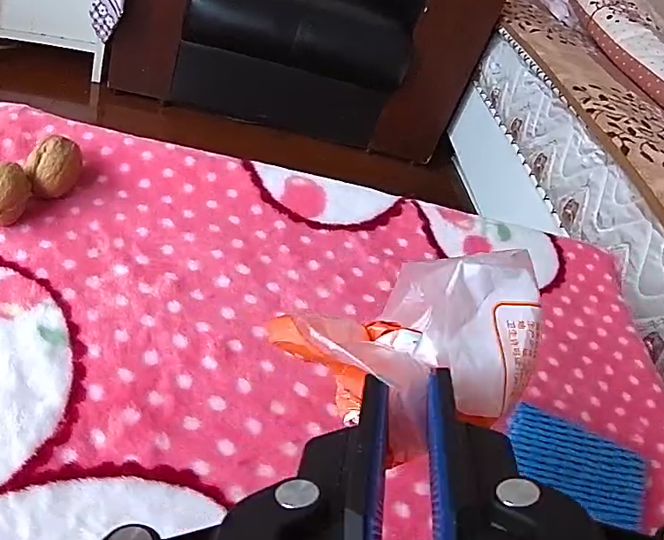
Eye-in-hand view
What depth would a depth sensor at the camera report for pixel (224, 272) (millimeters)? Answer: 292 millimeters.
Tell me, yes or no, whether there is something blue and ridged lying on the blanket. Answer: Yes, a blue ridged item lies on the blanket at the lower right.
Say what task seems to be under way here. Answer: Picking up a plastic wrapper.
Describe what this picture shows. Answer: A gripper with two dark jaws holds a crumpled clear and orange plastic wrapper over a pink polka-dot blanket, with two walnuts, a blue ridged item and some furniture also in view.
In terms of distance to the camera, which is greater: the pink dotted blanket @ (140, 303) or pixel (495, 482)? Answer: The pink dotted blanket @ (140, 303).
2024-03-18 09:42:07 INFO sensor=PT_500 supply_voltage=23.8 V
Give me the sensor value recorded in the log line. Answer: The sensor value in the log line is PT_500.
